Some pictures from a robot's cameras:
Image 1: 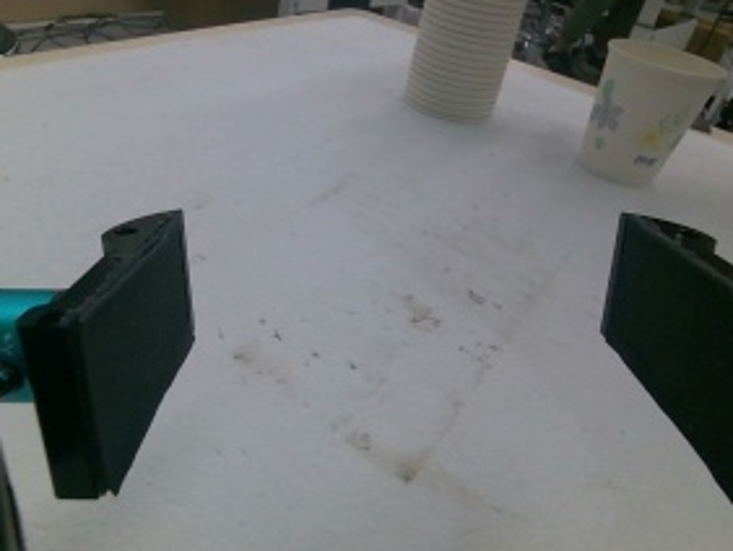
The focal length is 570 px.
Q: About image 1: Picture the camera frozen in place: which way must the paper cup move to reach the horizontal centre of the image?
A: left
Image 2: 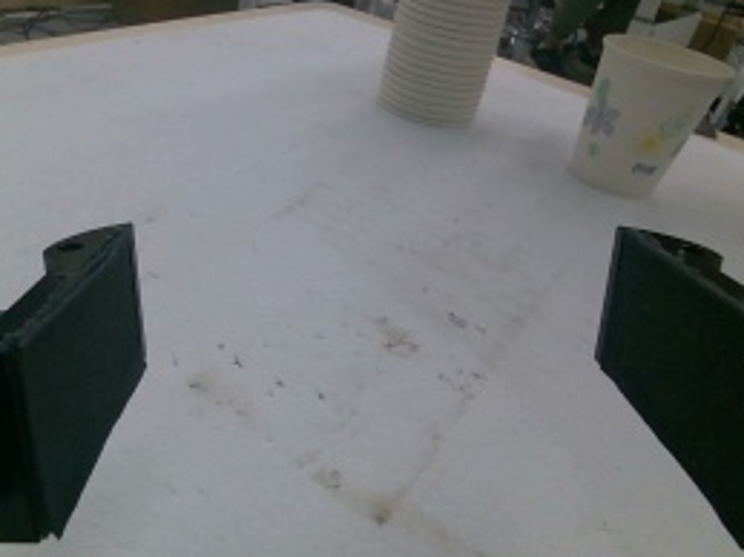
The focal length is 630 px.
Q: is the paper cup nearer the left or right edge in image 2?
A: right
